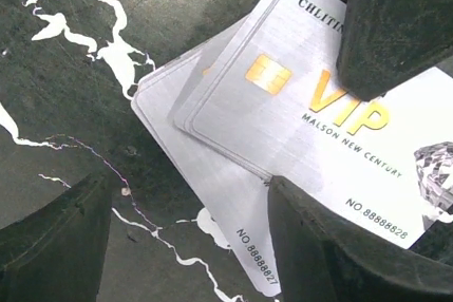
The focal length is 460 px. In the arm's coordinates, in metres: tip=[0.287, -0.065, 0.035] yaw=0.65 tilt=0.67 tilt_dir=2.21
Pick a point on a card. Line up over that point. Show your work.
Card: pixel (388, 156)
Spot straight below the gripper: (187, 184)
Gap right in the image ≈ 0.063 m
Gap up in the image ≈ 0.011 m
Image right, in the arm's axes = (cos(yaw), sin(yaw)) = (cos(0.65), sin(0.65)) = (0.796, 0.605)
Image up, in the arm's axes = (-sin(yaw), cos(yaw)) = (-0.605, 0.796)
Move = gap right * image right + gap up * image up = 0.063 * (0.796, 0.605) + 0.011 * (-0.605, 0.796) = (0.043, 0.047) m
Target = tip + move = (0.287, -0.065) + (0.043, 0.047) = (0.330, -0.018) m
Length of the move = sqrt(0.043^2 + 0.047^2) = 0.064 m
Lined up to begin with (within 0.02 m)? 0.064 >= 0.02, so no
